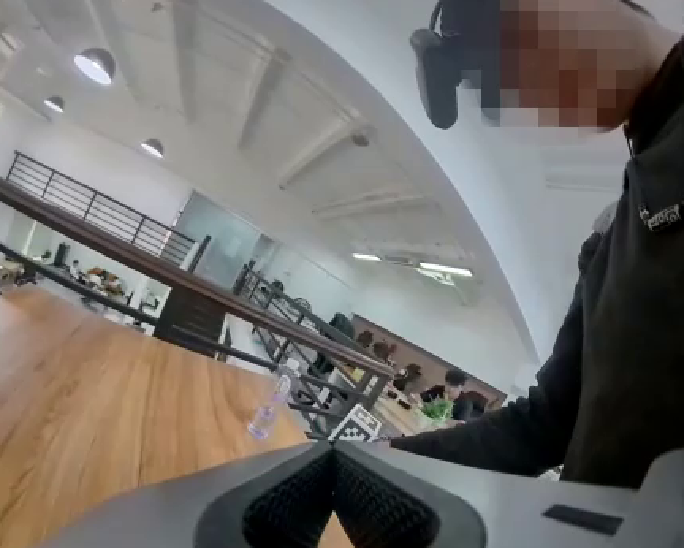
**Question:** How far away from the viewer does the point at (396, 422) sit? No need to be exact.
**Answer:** Estimated at 53 inches.

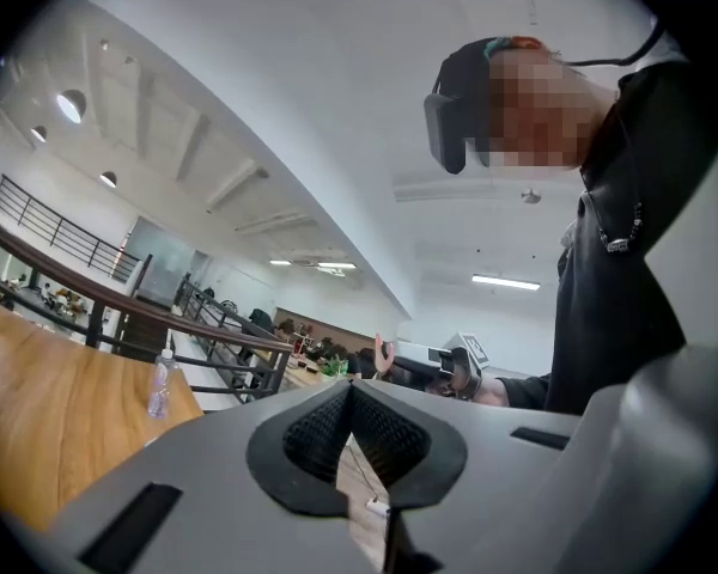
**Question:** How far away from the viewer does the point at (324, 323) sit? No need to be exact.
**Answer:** Estimated at 212 inches.

